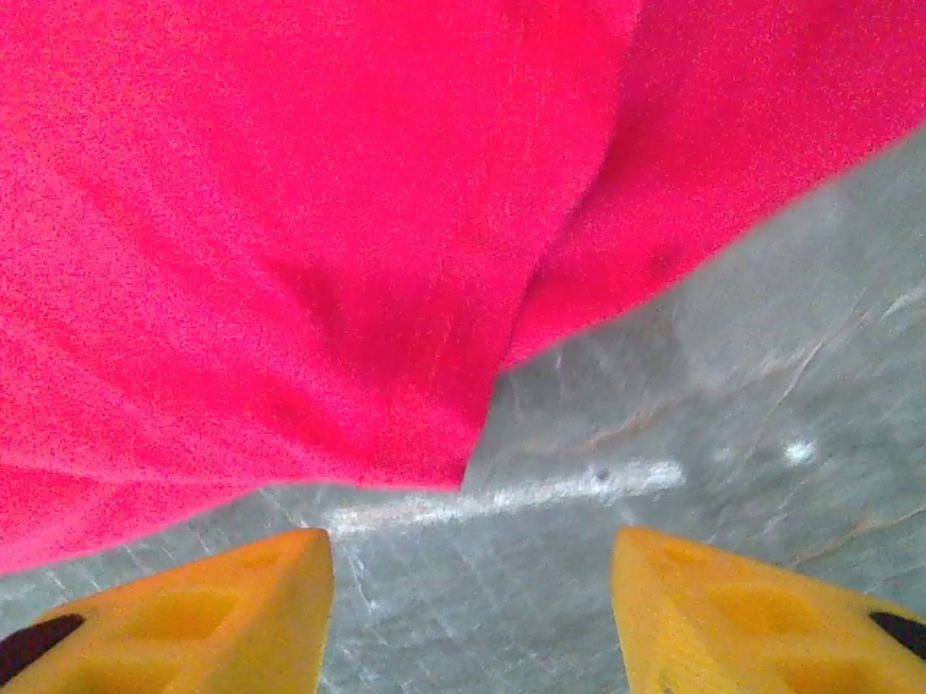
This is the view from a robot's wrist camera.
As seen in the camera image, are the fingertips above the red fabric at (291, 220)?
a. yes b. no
b.
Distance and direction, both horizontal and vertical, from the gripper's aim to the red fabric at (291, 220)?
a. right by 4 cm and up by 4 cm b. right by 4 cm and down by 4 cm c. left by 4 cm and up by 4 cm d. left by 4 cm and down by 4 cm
c.
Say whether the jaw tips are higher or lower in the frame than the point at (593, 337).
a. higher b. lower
b.
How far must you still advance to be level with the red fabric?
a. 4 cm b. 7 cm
a.
